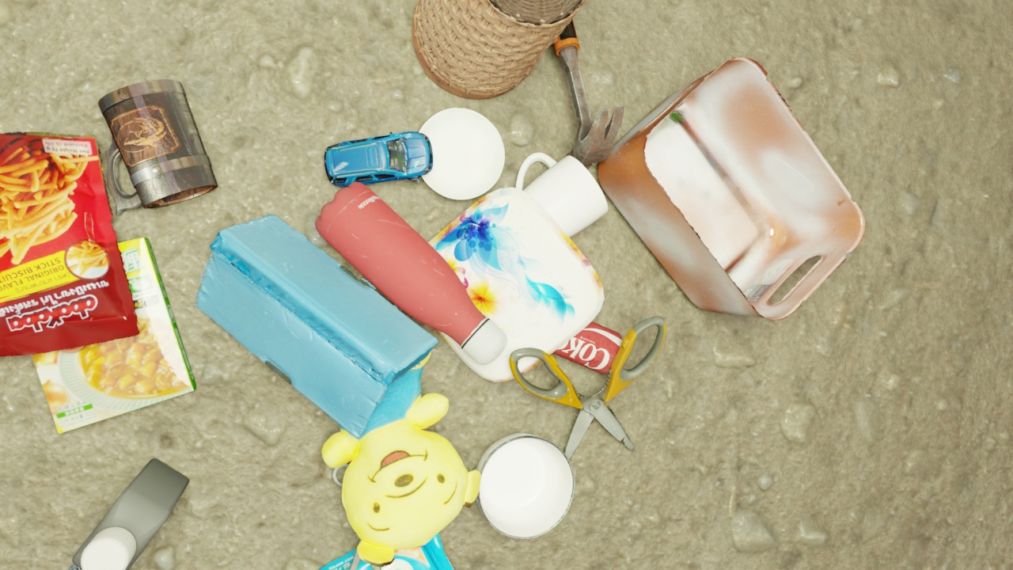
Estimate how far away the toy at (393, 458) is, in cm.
77.1
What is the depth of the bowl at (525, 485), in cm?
83.4
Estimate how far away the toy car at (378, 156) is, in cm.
79.0
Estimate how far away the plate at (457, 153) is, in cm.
83.5
